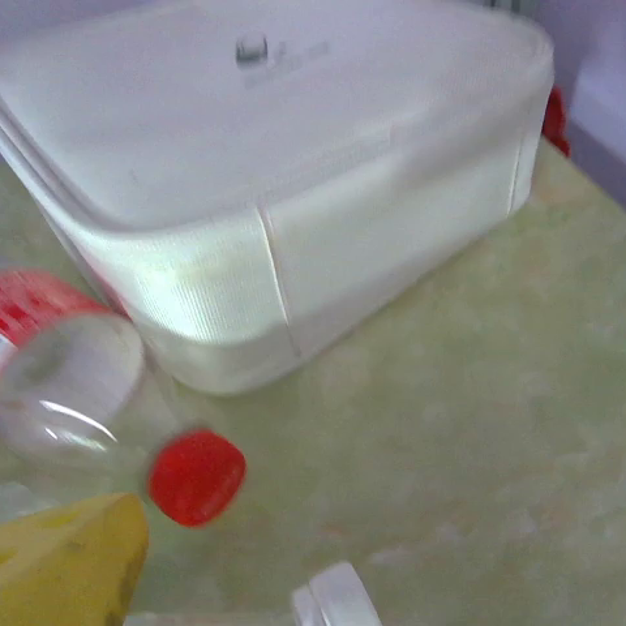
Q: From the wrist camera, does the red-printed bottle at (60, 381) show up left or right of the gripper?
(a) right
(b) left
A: (b) left
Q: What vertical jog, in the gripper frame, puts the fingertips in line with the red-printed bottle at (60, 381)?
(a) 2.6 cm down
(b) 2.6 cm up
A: (a) 2.6 cm down
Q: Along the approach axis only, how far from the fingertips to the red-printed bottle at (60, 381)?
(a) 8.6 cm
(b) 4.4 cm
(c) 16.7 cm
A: (a) 8.6 cm
